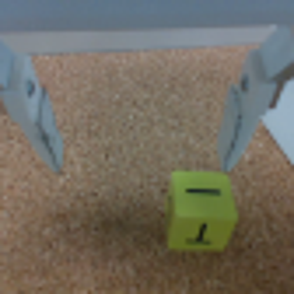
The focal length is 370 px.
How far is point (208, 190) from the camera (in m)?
0.213
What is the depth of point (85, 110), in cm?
31.2
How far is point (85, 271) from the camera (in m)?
0.209
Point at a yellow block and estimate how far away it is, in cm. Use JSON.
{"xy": [201, 211], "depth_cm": 20.2}
